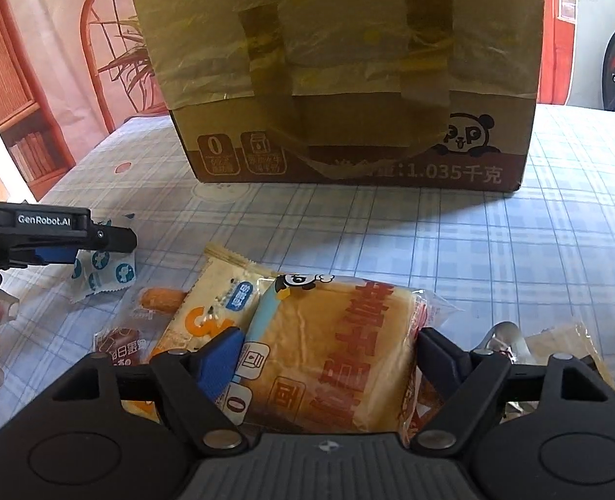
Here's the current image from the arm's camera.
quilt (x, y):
Quilt not found
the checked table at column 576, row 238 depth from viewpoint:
8.0 inches
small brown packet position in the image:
column 120, row 348
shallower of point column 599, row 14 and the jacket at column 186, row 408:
No jacket visible
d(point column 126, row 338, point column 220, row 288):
3.6 inches
